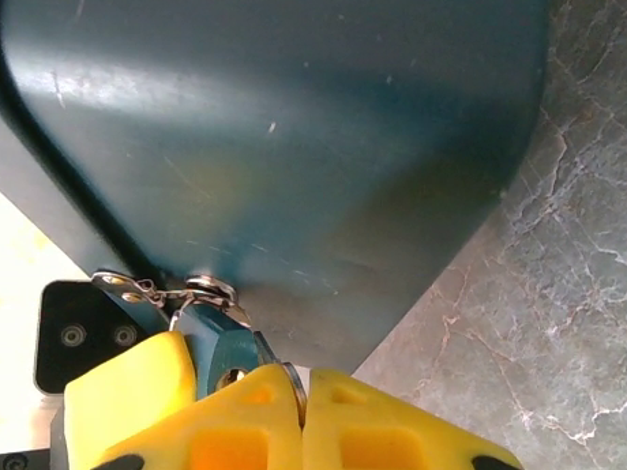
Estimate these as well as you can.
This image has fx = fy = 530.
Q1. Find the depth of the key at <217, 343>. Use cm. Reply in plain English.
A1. Measured from the camera, the key at <217, 343> is 10.8cm away.

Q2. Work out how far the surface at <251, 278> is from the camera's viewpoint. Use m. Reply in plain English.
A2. In this image, the depth of the surface at <251, 278> is roughly 0.108m.

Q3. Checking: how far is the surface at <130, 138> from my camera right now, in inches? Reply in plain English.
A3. From the lens, the surface at <130, 138> is about 2.6in away.

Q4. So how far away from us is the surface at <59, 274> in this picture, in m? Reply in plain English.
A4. The z-distance from the camera to the surface at <59, 274> is 0.691m.

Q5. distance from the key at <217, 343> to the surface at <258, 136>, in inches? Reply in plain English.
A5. A string stretched from the key at <217, 343> to the surface at <258, 136> would measure 2.3in.

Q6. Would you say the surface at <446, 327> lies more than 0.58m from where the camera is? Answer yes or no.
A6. no

